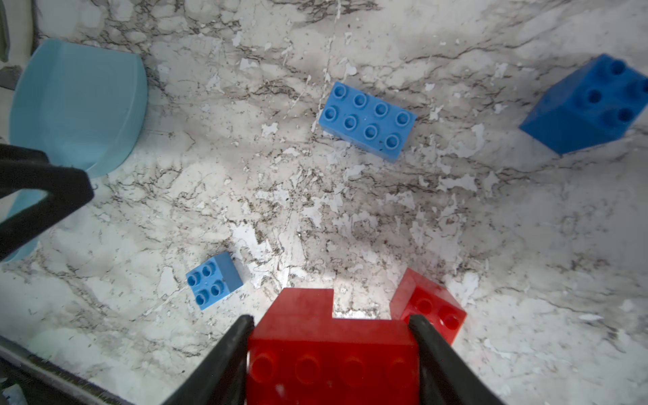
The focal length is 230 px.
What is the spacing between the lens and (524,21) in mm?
160

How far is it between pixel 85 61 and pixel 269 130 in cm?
21.8

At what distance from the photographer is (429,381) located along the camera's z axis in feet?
0.208

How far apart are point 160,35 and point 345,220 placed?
24.5cm

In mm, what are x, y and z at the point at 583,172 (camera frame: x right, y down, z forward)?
(174, -18, 153)

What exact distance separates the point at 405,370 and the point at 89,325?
327 millimetres

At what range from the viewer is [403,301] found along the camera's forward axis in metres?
0.147

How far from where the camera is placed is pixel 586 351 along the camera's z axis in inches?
5.96

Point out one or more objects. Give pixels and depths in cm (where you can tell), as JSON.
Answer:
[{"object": "red oblong lego brick", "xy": [329, 350], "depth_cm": 6.8}, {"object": "loose red square brick", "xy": [427, 309]}]

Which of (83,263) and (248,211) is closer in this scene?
(248,211)

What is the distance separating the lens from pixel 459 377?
0.054 meters

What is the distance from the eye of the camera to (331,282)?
186 mm

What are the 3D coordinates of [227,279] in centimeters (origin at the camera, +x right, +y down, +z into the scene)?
(-8.1, 6.0, 18.8)

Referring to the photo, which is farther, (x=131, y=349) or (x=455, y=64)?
(x=131, y=349)

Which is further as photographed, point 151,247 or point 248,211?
point 151,247

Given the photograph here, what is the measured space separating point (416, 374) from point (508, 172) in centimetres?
15.5

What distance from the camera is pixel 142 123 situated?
0.730ft

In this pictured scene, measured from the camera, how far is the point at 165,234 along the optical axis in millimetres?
218
